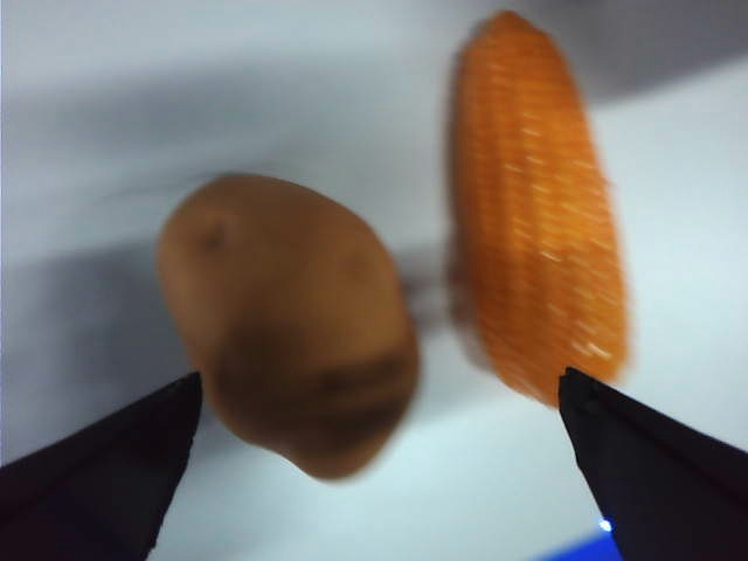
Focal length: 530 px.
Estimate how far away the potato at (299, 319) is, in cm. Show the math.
True size ≈ 6.7 cm
Opposite edges: (193, 363), (397, 280)
Apparent size = √((397 − 193)² + (363 − 280)²) = 220 px
Depth = focal length × true size / apparent size = 530 × 6.7 / 220 = 16.1 cm
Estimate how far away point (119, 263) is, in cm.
19.3
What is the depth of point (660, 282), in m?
0.24
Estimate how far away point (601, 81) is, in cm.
23.9
